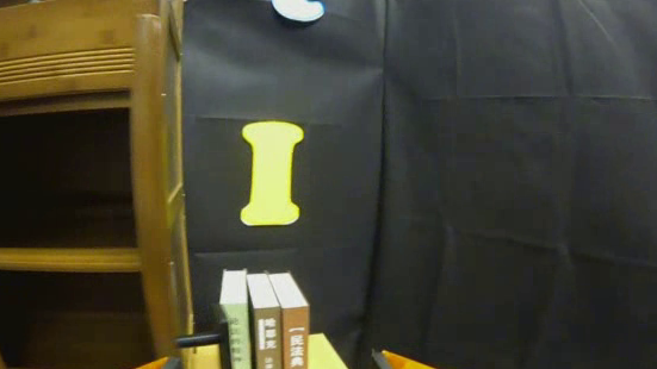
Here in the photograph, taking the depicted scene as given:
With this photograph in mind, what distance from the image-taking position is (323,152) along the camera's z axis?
1.12 m

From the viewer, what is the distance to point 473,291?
917 millimetres

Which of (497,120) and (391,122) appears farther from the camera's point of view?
(391,122)

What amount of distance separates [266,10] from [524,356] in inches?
49.44

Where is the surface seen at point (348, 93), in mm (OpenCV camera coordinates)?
(67, -315, 1135)

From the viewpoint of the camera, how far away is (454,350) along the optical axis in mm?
940

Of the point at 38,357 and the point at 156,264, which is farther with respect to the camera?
the point at 38,357

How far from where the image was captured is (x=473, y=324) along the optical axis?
2.963 ft

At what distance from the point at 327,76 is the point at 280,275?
70.4 cm

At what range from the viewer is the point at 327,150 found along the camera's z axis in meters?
1.12

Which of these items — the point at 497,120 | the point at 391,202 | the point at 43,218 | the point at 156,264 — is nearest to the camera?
the point at 156,264

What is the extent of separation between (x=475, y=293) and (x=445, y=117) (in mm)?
539

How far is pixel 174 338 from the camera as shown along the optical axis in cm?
16.7

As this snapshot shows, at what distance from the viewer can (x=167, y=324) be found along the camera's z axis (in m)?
0.16

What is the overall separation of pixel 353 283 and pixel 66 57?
1.10 metres

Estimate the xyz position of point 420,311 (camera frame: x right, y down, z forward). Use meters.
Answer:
(0.285, 0.423, 1.062)

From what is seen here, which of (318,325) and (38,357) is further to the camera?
(318,325)

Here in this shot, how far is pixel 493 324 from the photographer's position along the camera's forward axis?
855 millimetres

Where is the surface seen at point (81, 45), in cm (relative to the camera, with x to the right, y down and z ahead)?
(-28.8, -19.4, 35.9)

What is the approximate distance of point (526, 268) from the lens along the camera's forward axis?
2.622 ft

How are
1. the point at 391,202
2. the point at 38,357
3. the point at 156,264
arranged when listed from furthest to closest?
the point at 391,202
the point at 38,357
the point at 156,264

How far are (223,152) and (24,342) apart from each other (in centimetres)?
74.2

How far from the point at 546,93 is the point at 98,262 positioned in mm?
947
